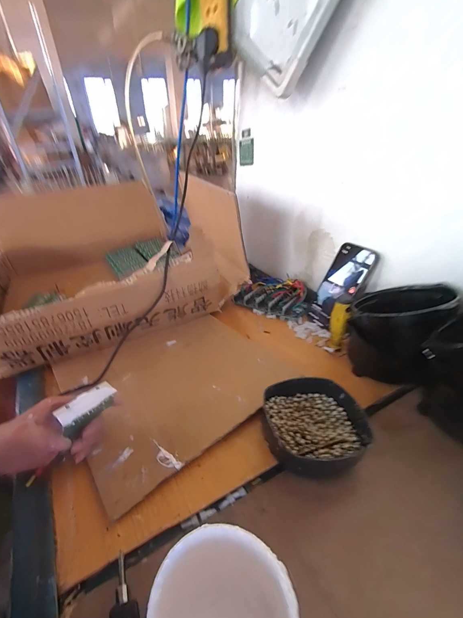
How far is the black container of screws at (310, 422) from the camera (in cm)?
35.3
